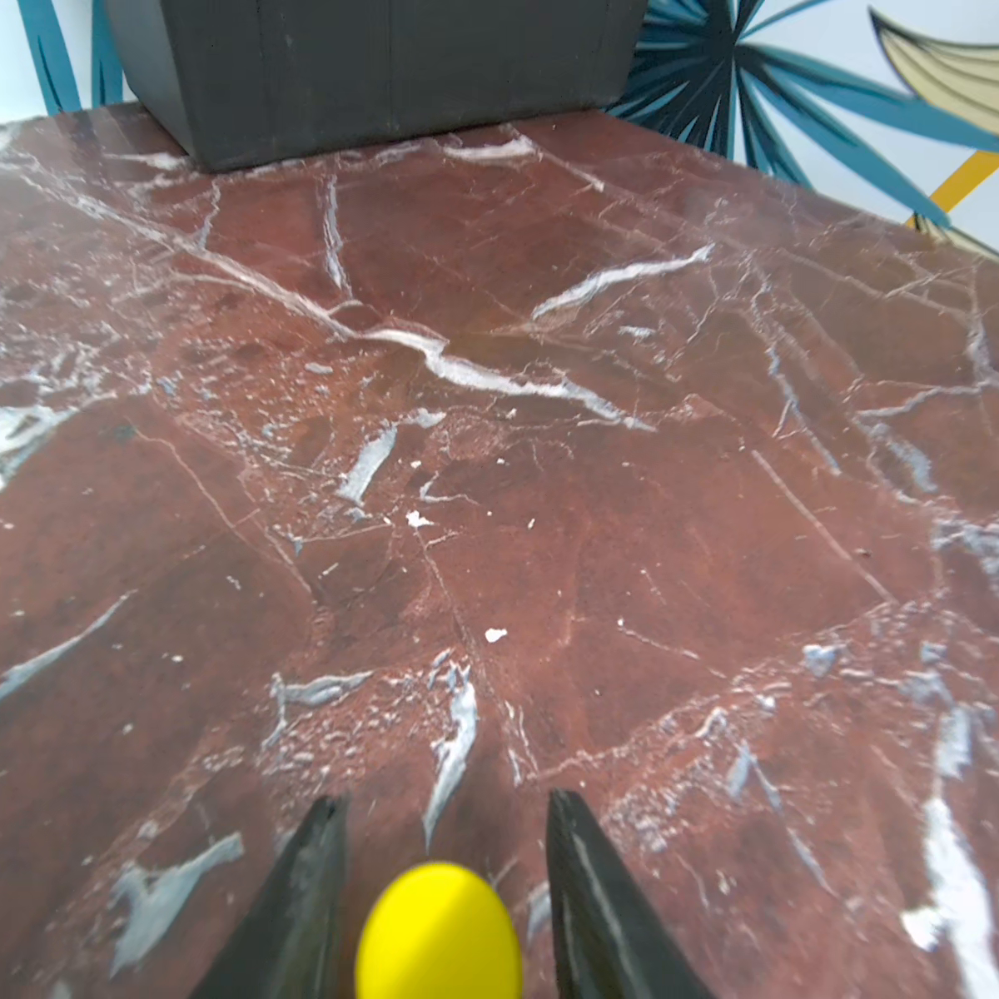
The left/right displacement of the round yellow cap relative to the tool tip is 0.001 m to the left.
